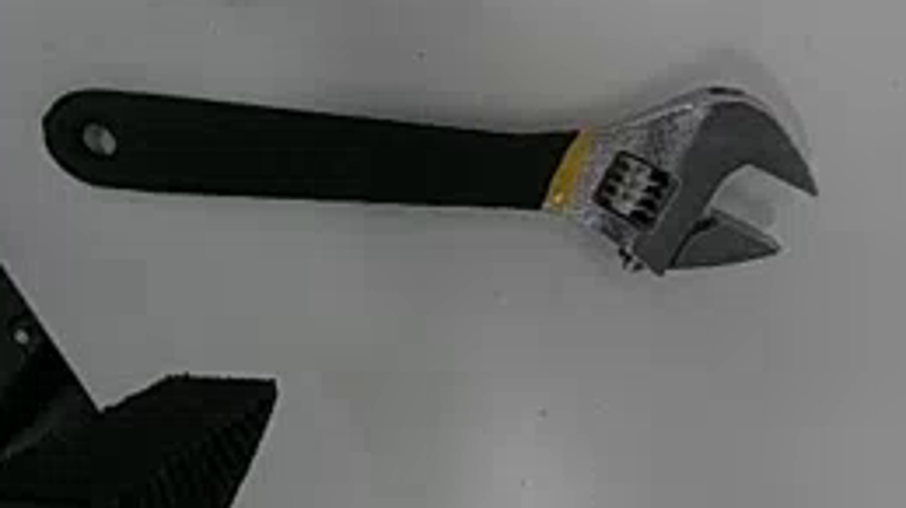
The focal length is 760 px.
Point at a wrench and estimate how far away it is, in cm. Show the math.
Pixel: (627, 176)
Edge pixels: (92, 183), (813, 179)
Size in the image = √((813 − 92)² + (183 − 179)²) = 721 px
Actual size ≈ 18.4 cm
Distance from the camera = focal length × actual size ÷ size in the image = 760 × 18.4 ÷ 721 = 19.4 cm
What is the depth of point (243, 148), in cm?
18.9
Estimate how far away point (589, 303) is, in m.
0.211
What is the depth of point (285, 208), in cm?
20.1
